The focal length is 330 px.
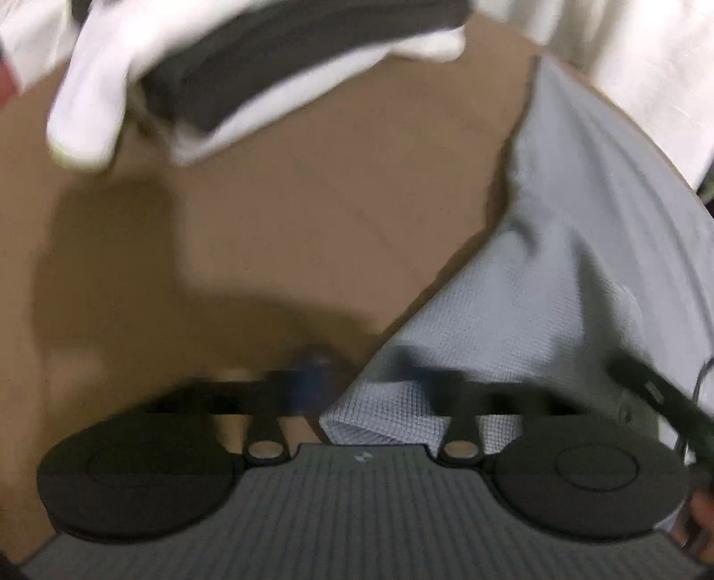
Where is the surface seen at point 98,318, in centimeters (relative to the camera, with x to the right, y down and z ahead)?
(-15.7, 1.7, 15.3)

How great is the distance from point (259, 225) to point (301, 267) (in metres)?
0.040

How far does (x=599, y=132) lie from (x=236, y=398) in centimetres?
48.7

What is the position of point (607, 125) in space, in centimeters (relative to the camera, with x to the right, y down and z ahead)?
(35.5, -23.6, 33.6)

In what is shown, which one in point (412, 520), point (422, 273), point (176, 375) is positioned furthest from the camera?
point (422, 273)

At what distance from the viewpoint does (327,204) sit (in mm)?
220

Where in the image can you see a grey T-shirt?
(580, 250)

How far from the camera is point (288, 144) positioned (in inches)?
9.06

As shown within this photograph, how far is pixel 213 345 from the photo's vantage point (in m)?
0.167

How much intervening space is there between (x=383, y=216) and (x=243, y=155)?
4.39 inches

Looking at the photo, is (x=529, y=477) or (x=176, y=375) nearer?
(x=529, y=477)

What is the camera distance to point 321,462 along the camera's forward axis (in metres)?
0.062

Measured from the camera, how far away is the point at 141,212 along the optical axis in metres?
0.184

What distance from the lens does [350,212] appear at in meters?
0.222

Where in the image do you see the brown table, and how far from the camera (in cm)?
(267, 223), 20.4 cm

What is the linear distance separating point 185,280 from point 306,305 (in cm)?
7.4

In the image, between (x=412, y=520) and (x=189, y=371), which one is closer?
(x=412, y=520)

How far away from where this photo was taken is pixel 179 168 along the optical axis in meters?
0.201

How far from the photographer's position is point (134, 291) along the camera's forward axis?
166 mm
